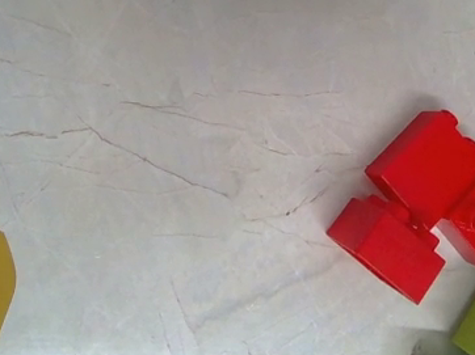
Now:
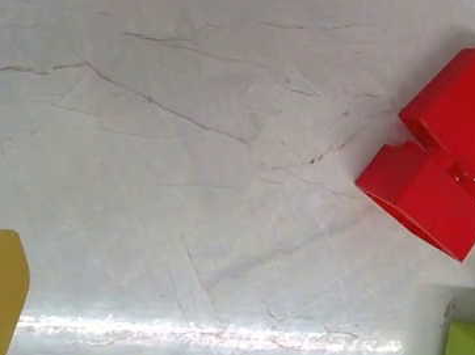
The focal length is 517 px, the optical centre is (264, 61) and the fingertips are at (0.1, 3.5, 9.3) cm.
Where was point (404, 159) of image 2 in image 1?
[367, 211]
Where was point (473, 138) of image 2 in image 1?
[428, 191]
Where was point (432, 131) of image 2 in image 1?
[392, 186]
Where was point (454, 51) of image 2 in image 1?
[414, 114]
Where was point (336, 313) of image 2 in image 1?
[311, 354]
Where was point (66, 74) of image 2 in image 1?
[72, 137]
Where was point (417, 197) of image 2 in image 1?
[378, 245]
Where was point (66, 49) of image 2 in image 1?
[72, 115]
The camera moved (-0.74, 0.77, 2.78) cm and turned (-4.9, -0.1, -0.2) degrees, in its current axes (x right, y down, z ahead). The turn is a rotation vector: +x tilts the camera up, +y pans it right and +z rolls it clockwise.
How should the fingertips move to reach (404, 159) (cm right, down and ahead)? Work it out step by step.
Match in image 1: (367, 211)
Lens distortion: small
Without the rotation = (367, 211) rotated by (4.9, 0.1, 0.2) degrees = (365, 165)
Disparity in x = 365 - 404 = -39 px
Pixels from centre = 365 - 264 = 101 px
Depth = (focal length * move right - pixels from centre * move ahead) / disparity = (517 * (-0.74) - 101 * 2.78) / (-39) = (-382.58 - 280.78) / (-39) = -663.36 / (-39) = 17.0 cm
Right of the camera = (x - centre x) * depth / focal length = (404 - 264) * 17.0 / 517 = 4.6 cm
Down from the camera = (y - centre y) * depth / focal length = (159 - 61) * 17.0 / 517 = 3.2 cm
Offset = (right, down, depth) - fingertips = (4.6, 3.2, 17.0) - (0.1, 3.5, 9.3) = (4.5, -0.3, 7.7) cm
Between the fingers? no
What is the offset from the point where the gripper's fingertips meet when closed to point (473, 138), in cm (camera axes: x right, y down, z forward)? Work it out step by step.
Match in image 1: (428, 191)
Lens distortion: small
Without the rotation = (428, 191) rotated by (4.9, 0.1, 0.2) degrees = (426, 145)
Disparity in x = 426 - 473 = -47 px
Pixels from centre = 426 - 264 = 162 px
Depth = (focal length * move right - pixels from centre * move ahead) / disparity = (517 * (-0.74) - 162 * 2.78) / (-47) = (-382.58 - 450.36) / (-47) = -832.94 / (-47) = 17.7 cm
Right of the camera = (x - centre x) * depth / focal length = (473 - 264) * 17.7 / 517 = 7.2 cm
Down from the camera = (y - centre y) * depth / focal length = (138 - 61) * 17.7 / 517 = 2.6 cm
Offset = (right, down, depth) - fingertips = (7.2, 2.6, 17.7) - (0.1, 3.5, 9.3) = (7.1, -0.9, 8.4) cm
Between the fingers? no
